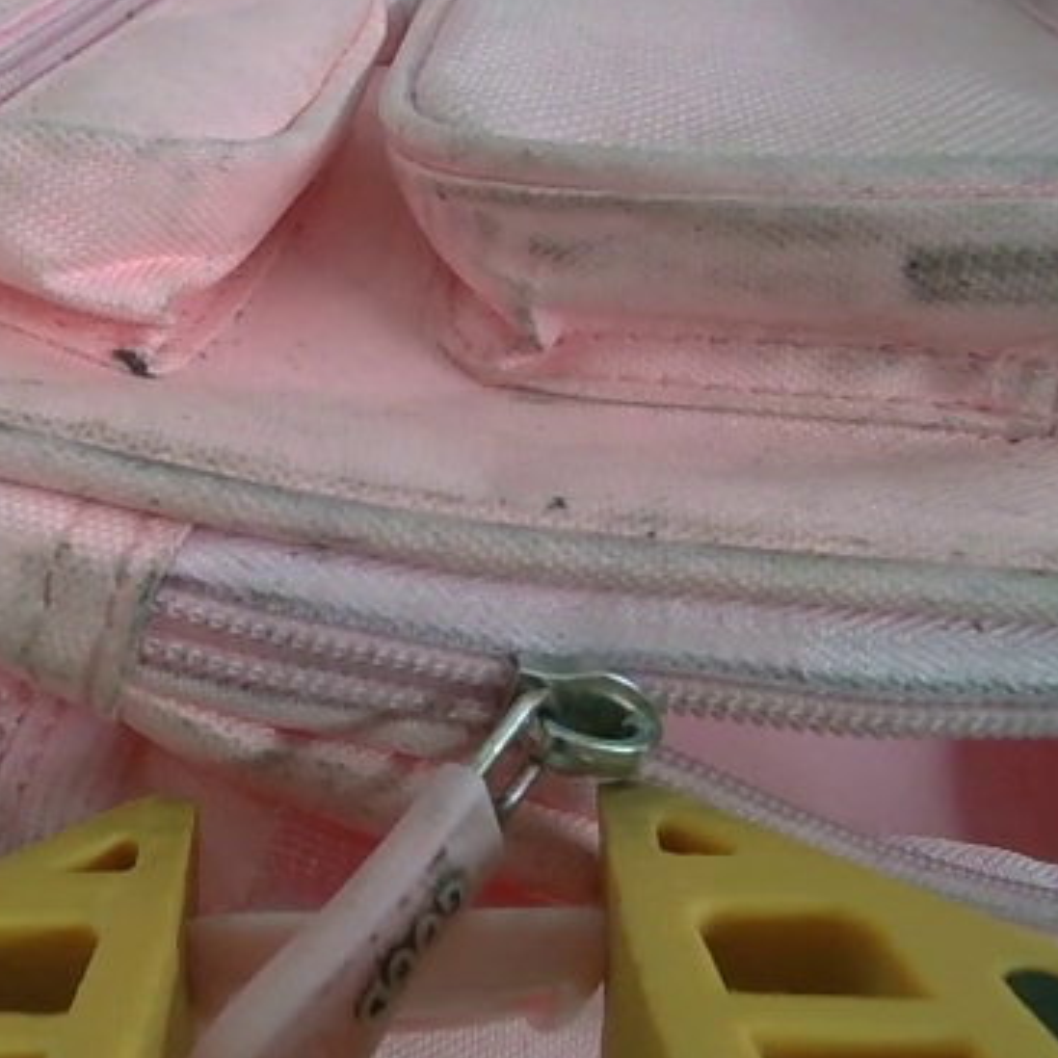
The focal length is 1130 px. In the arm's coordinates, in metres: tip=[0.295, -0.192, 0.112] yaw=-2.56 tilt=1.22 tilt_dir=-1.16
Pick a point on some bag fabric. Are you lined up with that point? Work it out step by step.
Bag fabric: pixel (906, 437)
Spot straight below the gripper: (388, 843)
Gap right in the picture: about 0.040 m
Gap up in the picture: about 0.036 m
Picture right, in the arm's axes = (cos(yaw), sin(yaw)) = (cos(-2.56), sin(-2.56)) = (-0.836, -0.549)
Picture up, in the arm's axes = (-sin(yaw), cos(yaw)) = (0.549, -0.836)
Move = gap right * picture right + gap up * picture up = 0.040 * (-0.836, -0.549) + 0.036 * (0.549, -0.836) = (-0.014, -0.052) m
Target = tip + move = (0.295, -0.192) + (-0.014, -0.052) = (0.281, -0.244) m
Length of the move = sqrt((-0.014)^2 + (-0.052)^2) = 0.054 m
Lined up (within 0.02 m)? 0.054 >= 0.02, so no
